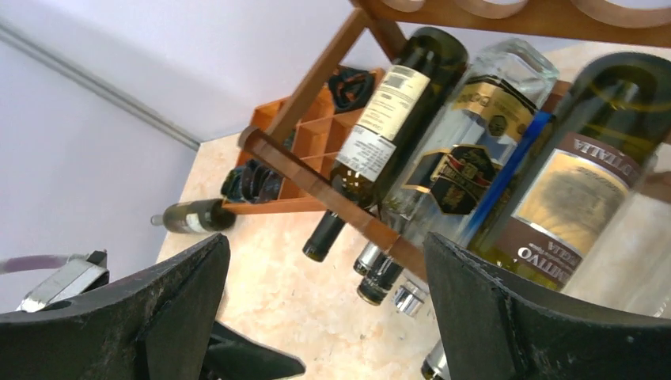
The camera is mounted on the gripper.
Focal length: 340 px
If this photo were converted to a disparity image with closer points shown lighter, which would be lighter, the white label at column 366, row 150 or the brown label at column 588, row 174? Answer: the brown label
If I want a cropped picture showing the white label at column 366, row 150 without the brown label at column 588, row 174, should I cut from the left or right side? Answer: right
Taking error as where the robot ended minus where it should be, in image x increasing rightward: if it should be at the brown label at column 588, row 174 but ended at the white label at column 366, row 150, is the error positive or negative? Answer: negative
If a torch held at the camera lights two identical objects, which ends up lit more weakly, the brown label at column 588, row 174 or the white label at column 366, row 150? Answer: the white label
